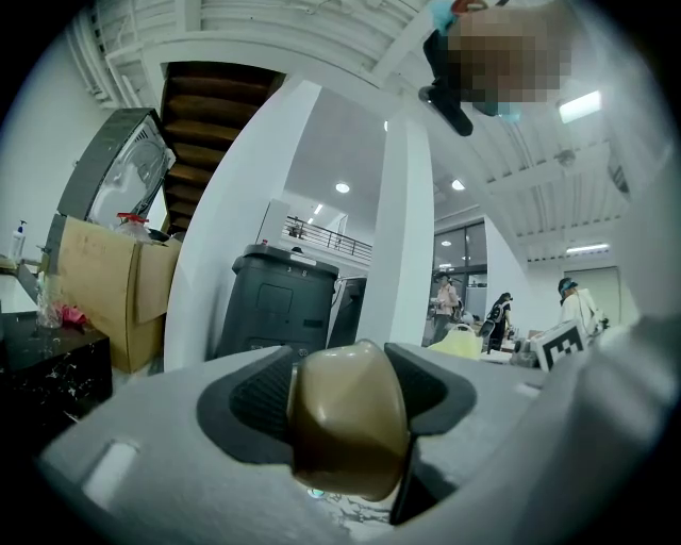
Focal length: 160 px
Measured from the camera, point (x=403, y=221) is 678 millimetres away.
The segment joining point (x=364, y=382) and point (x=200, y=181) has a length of 2350 millimetres.
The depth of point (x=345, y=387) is 68 millimetres.
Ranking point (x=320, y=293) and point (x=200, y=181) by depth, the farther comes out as point (x=200, y=181).
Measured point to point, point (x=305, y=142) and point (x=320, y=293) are 4449 millimetres apart.
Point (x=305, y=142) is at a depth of 3533 millimetres.
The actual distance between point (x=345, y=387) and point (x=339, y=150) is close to 4831 millimetres.
